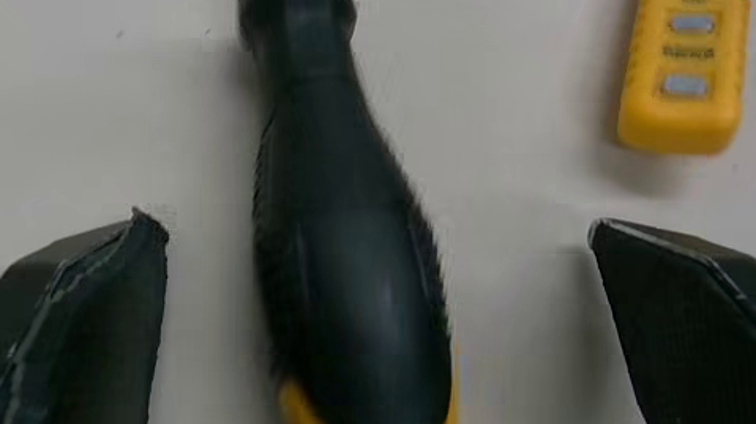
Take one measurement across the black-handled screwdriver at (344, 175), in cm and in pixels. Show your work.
True span ≈ 2.1 cm
Edge pixels: (255, 192), (400, 166)
Span in pixels = √((400 - 255)² + (192 - 166)²) = 147 px
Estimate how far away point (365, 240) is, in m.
0.079
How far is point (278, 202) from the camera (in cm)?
8.5
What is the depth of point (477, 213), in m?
0.109
